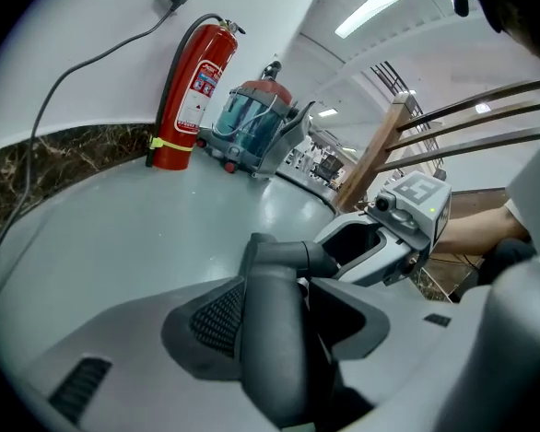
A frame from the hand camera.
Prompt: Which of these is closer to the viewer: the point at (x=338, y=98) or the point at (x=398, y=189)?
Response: the point at (x=398, y=189)

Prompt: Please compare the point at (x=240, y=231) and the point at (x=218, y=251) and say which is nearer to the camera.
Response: the point at (x=218, y=251)

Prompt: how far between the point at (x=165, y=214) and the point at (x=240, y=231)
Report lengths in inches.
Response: 5.8 in

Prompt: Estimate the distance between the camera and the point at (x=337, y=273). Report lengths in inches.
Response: 4.9 in

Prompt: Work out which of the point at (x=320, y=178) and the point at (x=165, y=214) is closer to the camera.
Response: the point at (x=165, y=214)

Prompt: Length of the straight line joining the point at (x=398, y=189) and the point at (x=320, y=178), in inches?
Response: 141.6 in

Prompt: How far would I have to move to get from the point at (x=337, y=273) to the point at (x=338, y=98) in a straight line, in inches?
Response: 197.4 in

